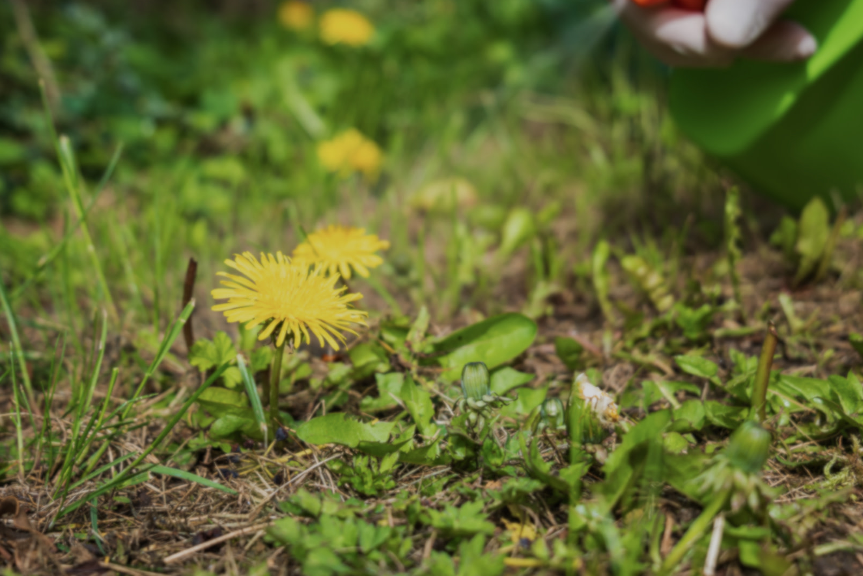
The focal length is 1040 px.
how wide would u say the serrated green leaf at 485,343 is
Answer:
0.6 inches
I need the length of the blurred yellow flower at 286,301.
Answer:
1.6 inches
Is the serrated green leaf at 485,343 farther from the camera than the blurred yellow flower at 286,301, or is it the other way around?
Answer:
the serrated green leaf
